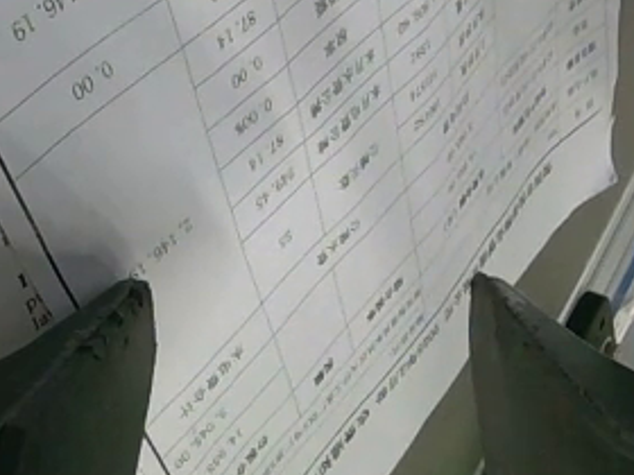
(1) How far off is the printed sheets located at [309, 48] from whoever took this picture? Report lengths in metres.
Solution: 0.164 meters
(2) How far off is the point at [549, 157] from whoever took this picture? Report lengths in metres.
Solution: 0.294 meters
(3) How far off is the point at [347, 288] from whoever took this picture? Report lengths in metres.
Solution: 0.211 meters
(4) How far off is the point at [397, 161] from whoever took this picture? Report lengths in metres.
Solution: 0.209 meters
(5) How far off is the point at [474, 261] from whoever took this picture? Report lengths in metres.
Solution: 0.269 meters
(6) How far off is the point at [397, 320] from whoever took this picture? Report lengths in metres.
Solution: 0.238 meters
(7) I need to know: is the point at [476, 254] over 0.6 meters from the camera? Answer yes or no.
Solution: no
(8) the point at [109, 415] further than 0.053 meters from cam
Answer yes or no.
Solution: yes
